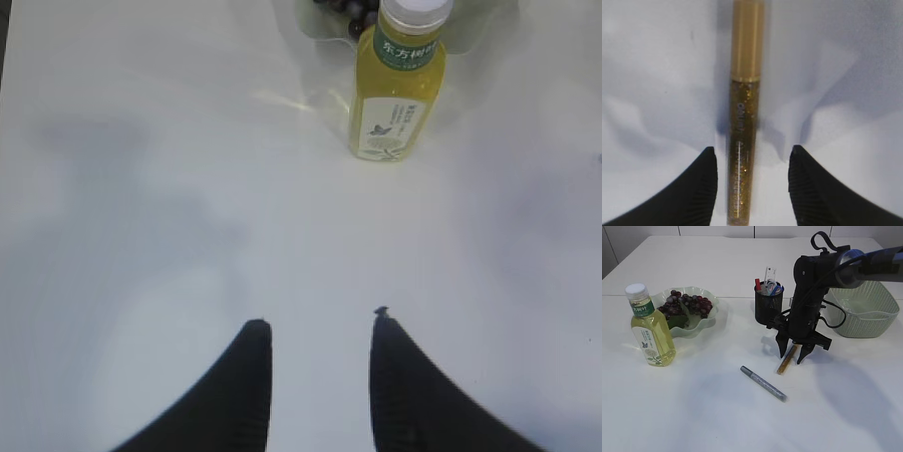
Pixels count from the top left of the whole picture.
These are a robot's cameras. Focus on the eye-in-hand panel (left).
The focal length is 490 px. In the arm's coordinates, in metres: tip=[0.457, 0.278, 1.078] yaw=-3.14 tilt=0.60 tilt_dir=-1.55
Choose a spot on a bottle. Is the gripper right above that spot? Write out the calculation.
Bottle: pixel (395, 90)
Going straight down, the gripper lands at: (318, 345)
Gap right in the image ≈ 0.050 m
Gap up in the image ≈ 0.169 m
Image right, in the arm's axes = (cos(yaw), sin(yaw)) = (cos(-3.14), sin(-3.14)) = (-1.000, -0.002)
Image up, in the arm's axes = (-sin(yaw), cos(yaw)) = (0.002, -1.000)
Move = gap right × image right + gap up × image up = 0.050 × (-1.000, -0.002) + 0.169 × (0.002, -1.000) = (-0.050, -0.169) m
Goal = tip + move = (0.457, 0.278) + (-0.050, -0.169) = (0.407, 0.109) m
Length of the move = √((-0.050)² + (-0.169)²) = 0.176 m
Lined up (within 0.02 m)? 0.176 ≥ 0.02, so no
